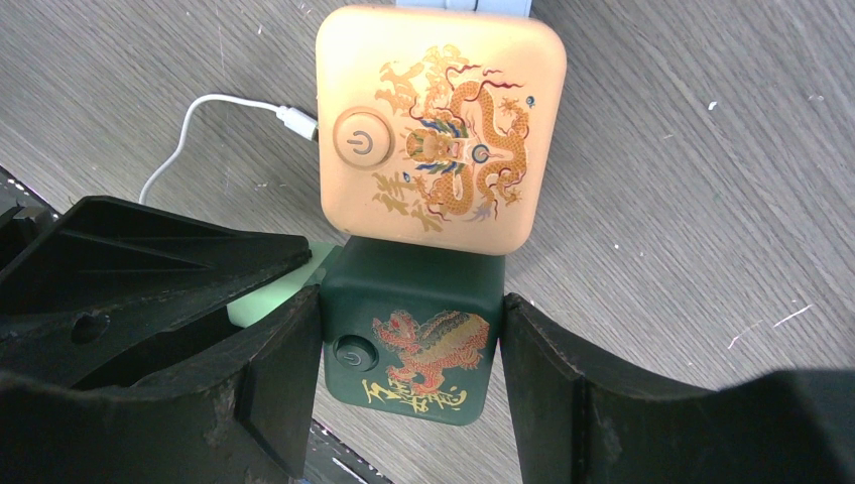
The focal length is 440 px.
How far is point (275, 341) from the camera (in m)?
0.100
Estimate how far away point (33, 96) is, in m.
0.219
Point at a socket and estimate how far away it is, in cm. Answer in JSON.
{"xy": [423, 292], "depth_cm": 12.6}
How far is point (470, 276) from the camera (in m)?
0.132
